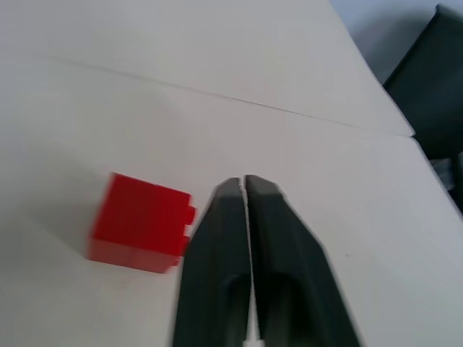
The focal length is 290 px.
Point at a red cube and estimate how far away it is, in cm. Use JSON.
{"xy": [142, 223], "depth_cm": 12.3}
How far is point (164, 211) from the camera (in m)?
0.129
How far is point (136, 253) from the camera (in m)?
0.123
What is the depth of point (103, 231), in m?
0.116
